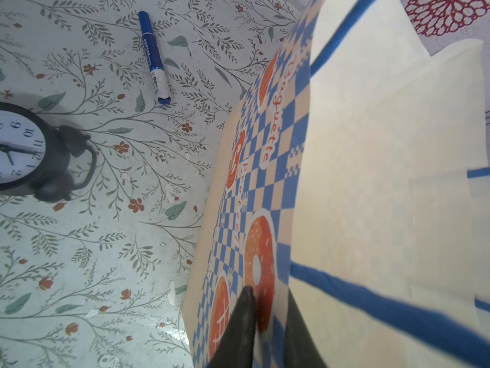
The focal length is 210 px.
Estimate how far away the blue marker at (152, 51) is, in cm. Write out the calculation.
Real size ~ 13.4 cm
Opposite edges: (142, 11), (165, 104)
Apparent size = sqrt((165 - 142)**2 + (104 - 11)**2) = 96 px
Distance = focal length * real size / apparent size = 210 * 13.4 / 96 = 29.3 cm
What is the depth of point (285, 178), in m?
0.092
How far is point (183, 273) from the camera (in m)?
0.300
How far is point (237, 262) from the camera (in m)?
0.123
